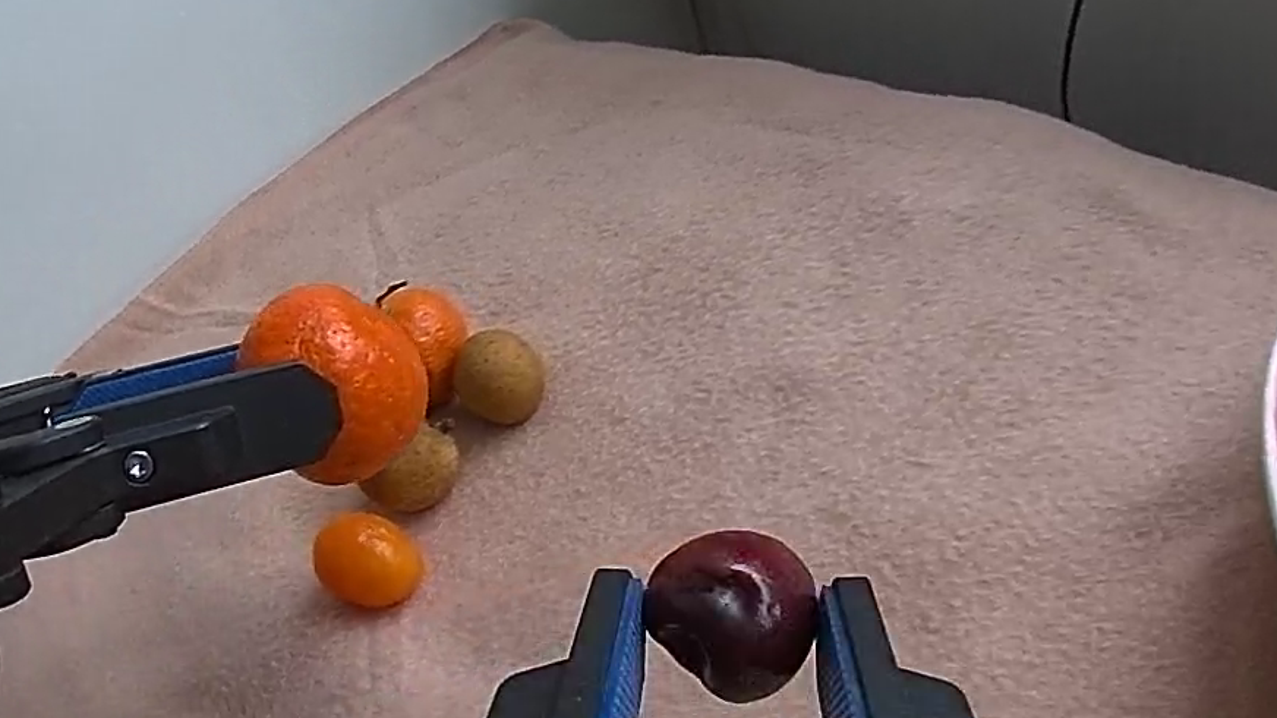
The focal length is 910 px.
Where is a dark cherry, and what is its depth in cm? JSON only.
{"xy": [732, 601], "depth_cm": 11.3}
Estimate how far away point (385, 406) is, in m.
0.161
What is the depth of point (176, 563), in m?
0.238
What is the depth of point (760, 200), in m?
0.289
